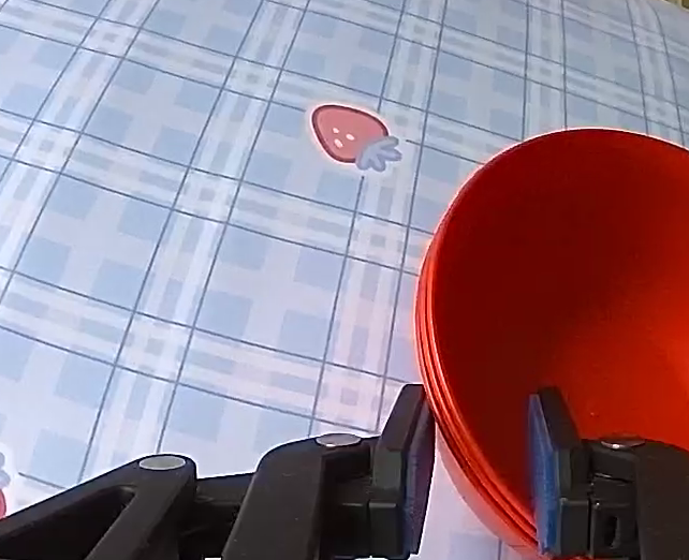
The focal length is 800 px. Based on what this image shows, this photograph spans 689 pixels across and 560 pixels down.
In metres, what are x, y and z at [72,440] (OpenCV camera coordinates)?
(-0.063, 0.037, 0.175)

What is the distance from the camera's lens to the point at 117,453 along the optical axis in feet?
0.578

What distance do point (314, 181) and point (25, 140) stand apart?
0.280 feet

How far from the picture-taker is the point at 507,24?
29.4cm

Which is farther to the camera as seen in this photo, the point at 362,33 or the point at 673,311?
the point at 362,33

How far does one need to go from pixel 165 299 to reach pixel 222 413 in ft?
0.109

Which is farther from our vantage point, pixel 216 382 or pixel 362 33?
pixel 362 33

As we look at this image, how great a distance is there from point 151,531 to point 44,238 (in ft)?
0.448

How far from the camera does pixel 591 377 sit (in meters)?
0.199

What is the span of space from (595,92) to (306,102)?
0.365ft

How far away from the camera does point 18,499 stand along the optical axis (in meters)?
0.165

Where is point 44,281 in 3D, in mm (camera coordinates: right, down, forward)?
(-76, 1, 194)

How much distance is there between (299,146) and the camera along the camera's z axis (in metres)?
0.236

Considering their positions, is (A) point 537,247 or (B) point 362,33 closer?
(A) point 537,247

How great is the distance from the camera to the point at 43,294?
0.631 feet

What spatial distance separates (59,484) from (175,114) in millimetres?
114

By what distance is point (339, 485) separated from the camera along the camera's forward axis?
102mm

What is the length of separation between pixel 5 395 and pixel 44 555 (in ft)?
0.349

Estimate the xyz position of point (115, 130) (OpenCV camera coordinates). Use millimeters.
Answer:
(-67, -42, 224)

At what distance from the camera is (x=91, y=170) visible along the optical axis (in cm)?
21.5

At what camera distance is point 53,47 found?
0.235m
